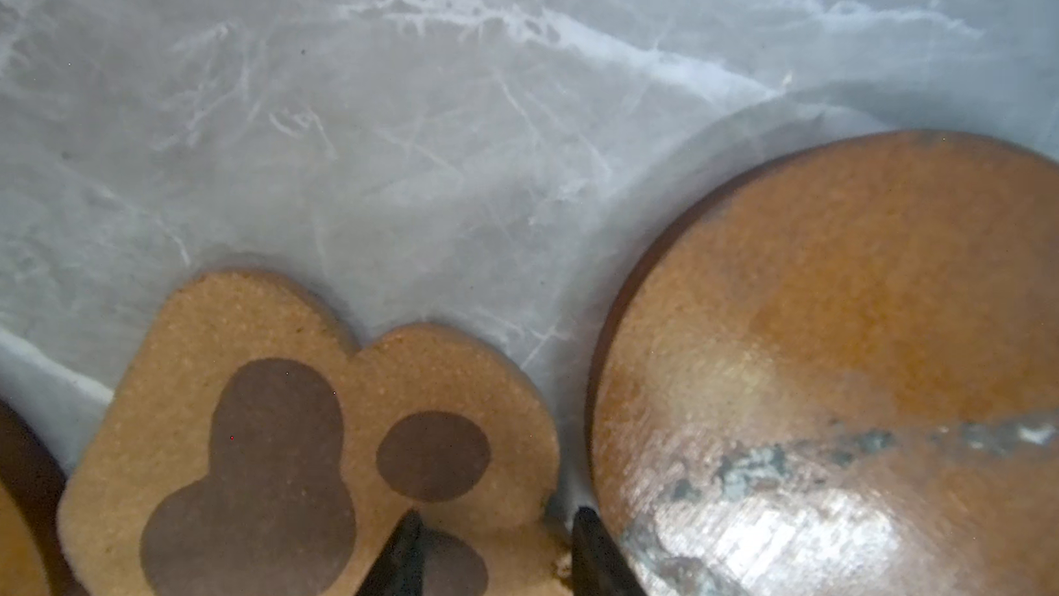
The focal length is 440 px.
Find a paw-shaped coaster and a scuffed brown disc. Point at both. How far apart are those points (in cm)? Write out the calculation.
Paw-shaped coaster: pixel (270, 443), depth: about 9.7 cm
Scuffed brown disc: pixel (863, 388), depth: about 8.2 cm
Difference in the image plane: about 12.0 cm
Depth difference = 9.7 - 8.2 = 1.5 cm
Total distance = sqrt(difference in the image plane^2 + depth difference^2) = sqrt(12.0^2 + 1.5^2) = 12.1 cm
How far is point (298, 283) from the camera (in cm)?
9.8
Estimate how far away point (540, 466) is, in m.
0.094
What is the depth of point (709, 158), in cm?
9.0
